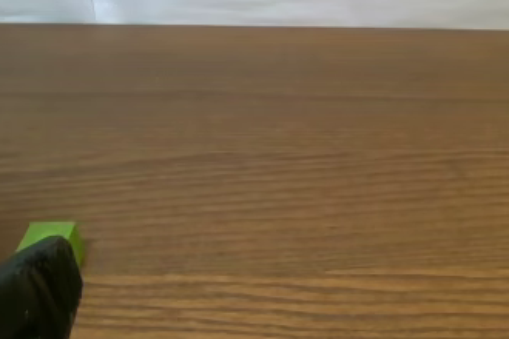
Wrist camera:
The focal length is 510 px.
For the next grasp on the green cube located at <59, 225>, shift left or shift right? left
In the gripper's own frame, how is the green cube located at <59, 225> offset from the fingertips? Left by 16.3 cm / down by 13.1 cm / forward by 16.0 cm.
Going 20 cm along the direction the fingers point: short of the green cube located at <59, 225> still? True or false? False.
